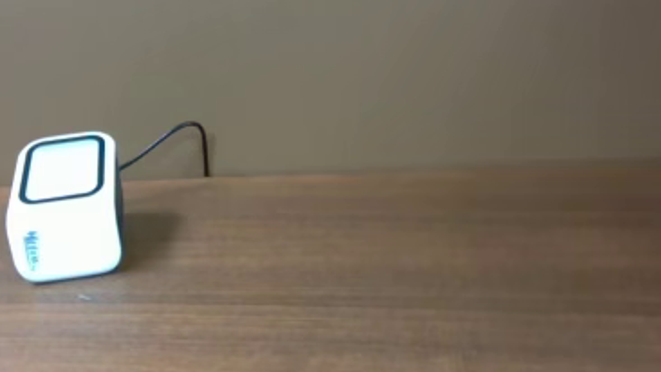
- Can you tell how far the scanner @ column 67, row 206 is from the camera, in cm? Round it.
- around 45cm
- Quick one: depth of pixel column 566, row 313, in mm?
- around 415mm
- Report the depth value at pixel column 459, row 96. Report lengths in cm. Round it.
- around 60cm
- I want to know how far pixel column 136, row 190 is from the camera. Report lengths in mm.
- around 612mm
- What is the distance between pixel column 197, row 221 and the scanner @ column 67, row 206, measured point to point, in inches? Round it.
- around 5in
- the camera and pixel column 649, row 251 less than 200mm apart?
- no
